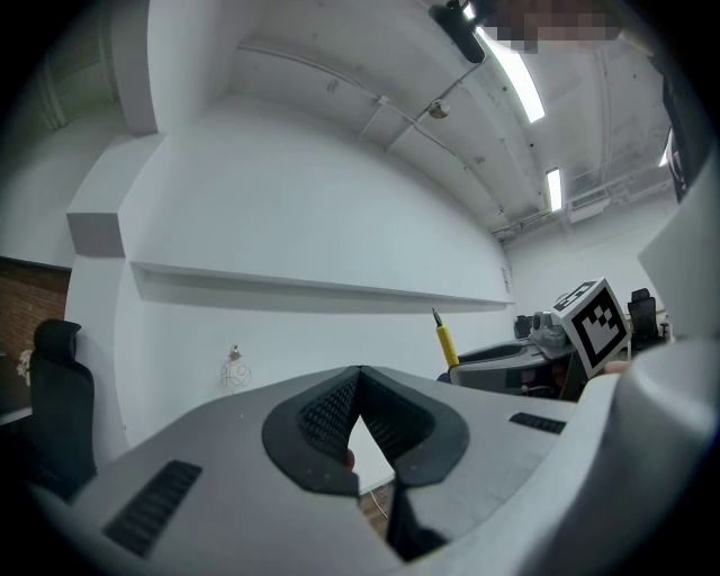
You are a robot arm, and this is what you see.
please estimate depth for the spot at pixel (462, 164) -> 1.57 metres
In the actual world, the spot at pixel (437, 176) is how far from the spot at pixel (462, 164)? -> 0.37 metres
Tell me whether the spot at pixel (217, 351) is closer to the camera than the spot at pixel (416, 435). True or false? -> false
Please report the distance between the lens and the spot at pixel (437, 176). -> 1.88 metres
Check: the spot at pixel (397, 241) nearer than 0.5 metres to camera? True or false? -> false
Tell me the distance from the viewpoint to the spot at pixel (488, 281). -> 2.15 metres
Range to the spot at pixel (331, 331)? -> 0.96 metres
